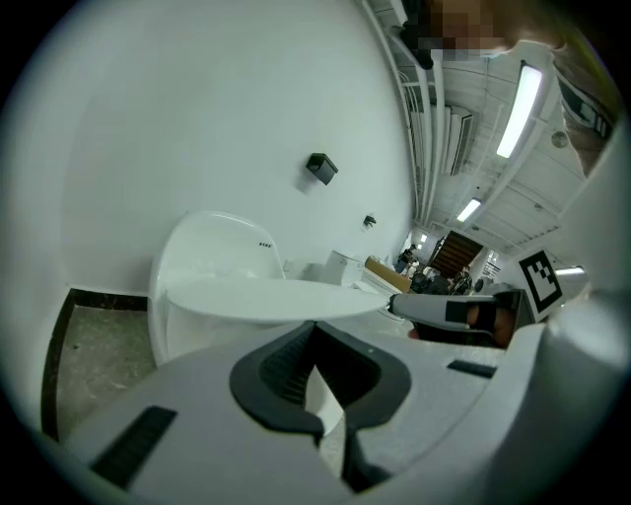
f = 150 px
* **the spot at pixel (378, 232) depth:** 89.4 in
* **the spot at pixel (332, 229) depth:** 52.1 in
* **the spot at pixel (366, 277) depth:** 69.8 in
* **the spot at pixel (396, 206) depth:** 98.1 in
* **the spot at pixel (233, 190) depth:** 24.0 in
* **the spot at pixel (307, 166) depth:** 32.6 in
